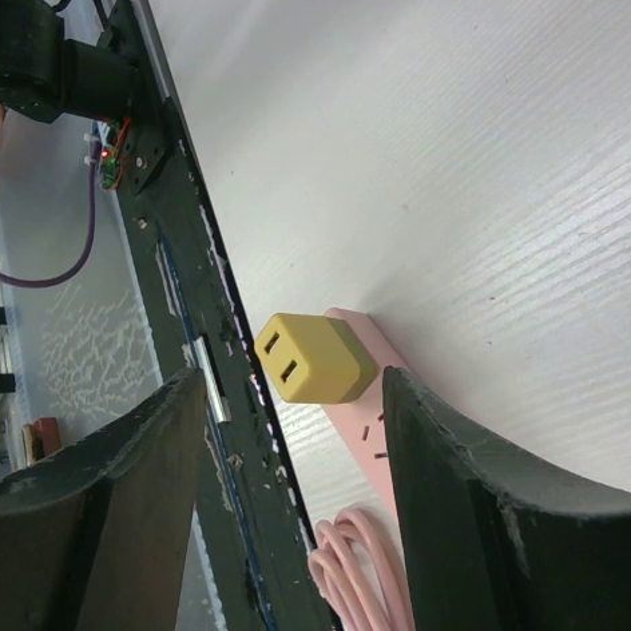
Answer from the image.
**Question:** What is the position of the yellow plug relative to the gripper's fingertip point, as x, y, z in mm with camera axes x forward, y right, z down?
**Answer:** (107, 11, 6)

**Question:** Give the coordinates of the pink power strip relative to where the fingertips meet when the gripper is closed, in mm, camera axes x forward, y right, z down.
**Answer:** (138, 31, 36)

